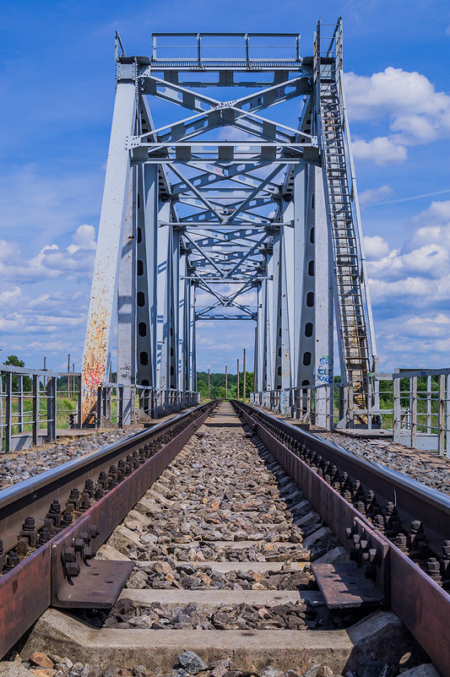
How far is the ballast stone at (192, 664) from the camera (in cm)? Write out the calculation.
Endpoints: (181, 654), (199, 672)
Actual size ~ 8.0 cm
Size in the image = sqrt((199 - 181)**2 + (672 - 654)**2) = 25 px
Focal length ~ 690 px
Depth = focal length * actual size / size in the image = 690 * 8.0 / 25 = 220.8 cm
